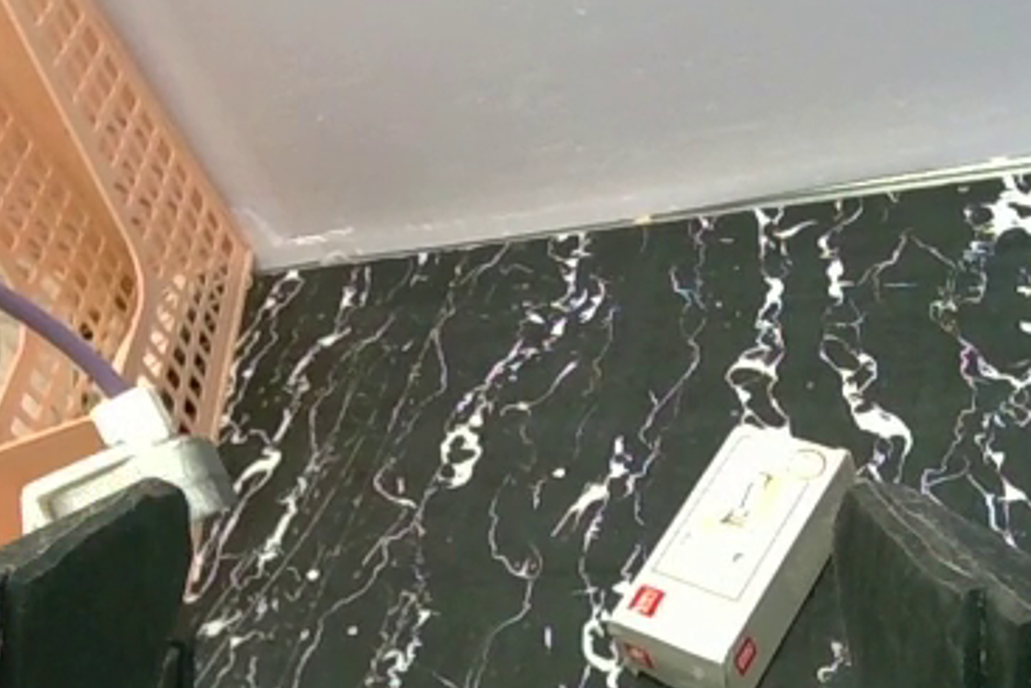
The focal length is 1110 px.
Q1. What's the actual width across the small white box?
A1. Approximately 6.1 cm.

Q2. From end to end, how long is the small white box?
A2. around 11.6 cm

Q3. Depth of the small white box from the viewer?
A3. Roughly 43.1 cm.

